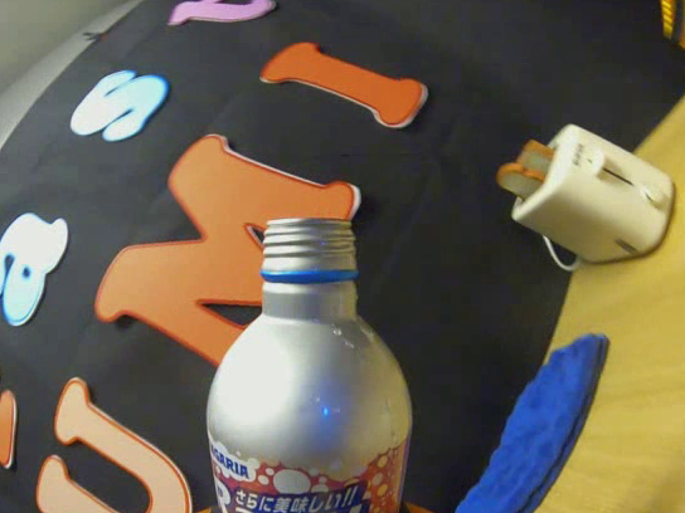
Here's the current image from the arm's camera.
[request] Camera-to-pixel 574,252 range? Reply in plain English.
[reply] Roughly 577 mm from the viewpoint.
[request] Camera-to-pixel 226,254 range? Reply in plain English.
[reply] Roughly 557 mm from the viewpoint.
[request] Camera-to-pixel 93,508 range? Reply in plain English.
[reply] Roughly 434 mm from the viewpoint.
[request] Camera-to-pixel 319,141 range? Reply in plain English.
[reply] Roughly 656 mm from the viewpoint.
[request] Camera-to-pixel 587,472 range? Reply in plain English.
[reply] Roughly 288 mm from the viewpoint.
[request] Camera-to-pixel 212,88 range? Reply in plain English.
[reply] Roughly 719 mm from the viewpoint.
